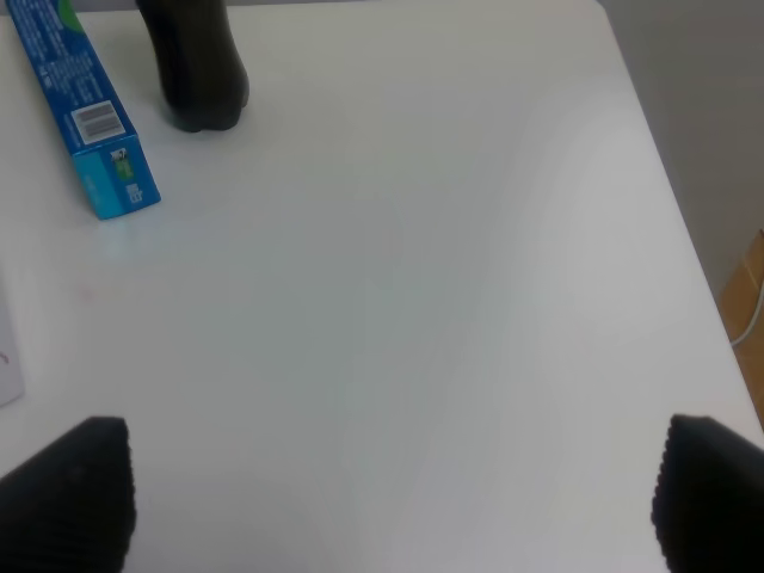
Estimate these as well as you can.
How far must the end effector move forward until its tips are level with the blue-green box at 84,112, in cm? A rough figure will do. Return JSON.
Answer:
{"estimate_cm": 36}
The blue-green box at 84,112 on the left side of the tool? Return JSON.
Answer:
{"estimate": true}
